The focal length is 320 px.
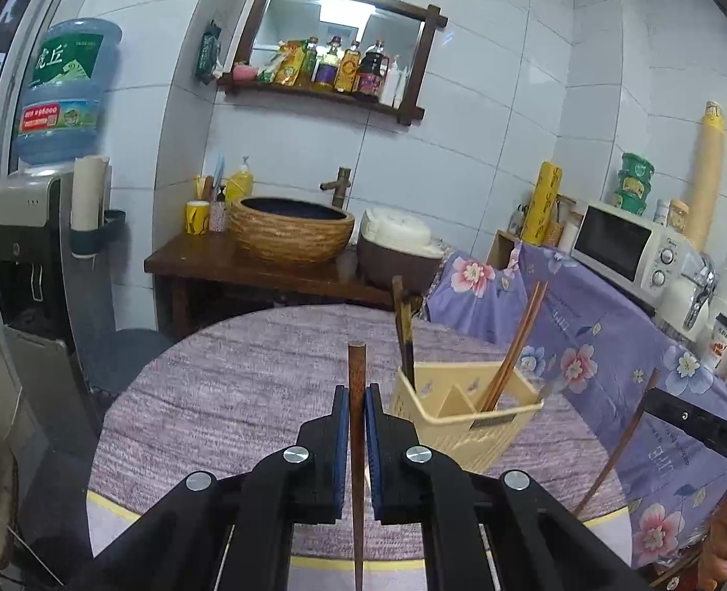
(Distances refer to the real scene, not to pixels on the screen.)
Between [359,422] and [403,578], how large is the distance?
23.4 centimetres

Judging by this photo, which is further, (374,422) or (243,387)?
(243,387)

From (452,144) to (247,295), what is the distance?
3.309 ft

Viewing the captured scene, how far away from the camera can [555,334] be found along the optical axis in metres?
0.902

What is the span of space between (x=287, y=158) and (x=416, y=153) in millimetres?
500

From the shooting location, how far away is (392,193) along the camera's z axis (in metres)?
1.211

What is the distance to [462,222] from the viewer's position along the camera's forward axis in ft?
4.295

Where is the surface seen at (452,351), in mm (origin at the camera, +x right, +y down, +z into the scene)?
(181, 112, 619)

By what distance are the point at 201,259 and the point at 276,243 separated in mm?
219

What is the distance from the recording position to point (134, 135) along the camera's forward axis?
0.605 m

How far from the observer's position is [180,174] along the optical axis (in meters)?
0.837

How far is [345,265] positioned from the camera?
0.958 m

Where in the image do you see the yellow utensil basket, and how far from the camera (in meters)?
(465,406), 0.281 meters

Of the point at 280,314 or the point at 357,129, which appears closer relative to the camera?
the point at 280,314

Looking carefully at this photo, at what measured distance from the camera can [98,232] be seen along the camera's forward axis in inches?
20.84

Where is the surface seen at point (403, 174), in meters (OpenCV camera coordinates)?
(0.160, -0.479, 1.185)

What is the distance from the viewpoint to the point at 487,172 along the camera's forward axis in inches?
48.26

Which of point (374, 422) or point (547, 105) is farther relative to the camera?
point (547, 105)
